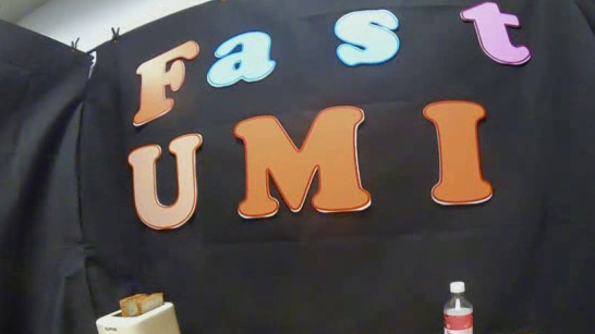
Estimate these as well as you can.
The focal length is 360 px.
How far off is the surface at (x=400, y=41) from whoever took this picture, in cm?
approx. 101.6 centimetres

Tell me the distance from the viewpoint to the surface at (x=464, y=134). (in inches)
approx. 34.3 inches

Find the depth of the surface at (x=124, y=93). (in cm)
approx. 121.9 centimetres

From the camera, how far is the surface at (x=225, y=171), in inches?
approx. 39.8 inches

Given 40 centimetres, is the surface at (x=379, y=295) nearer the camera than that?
no

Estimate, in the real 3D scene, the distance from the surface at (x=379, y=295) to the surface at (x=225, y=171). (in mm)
approx. 574 millimetres

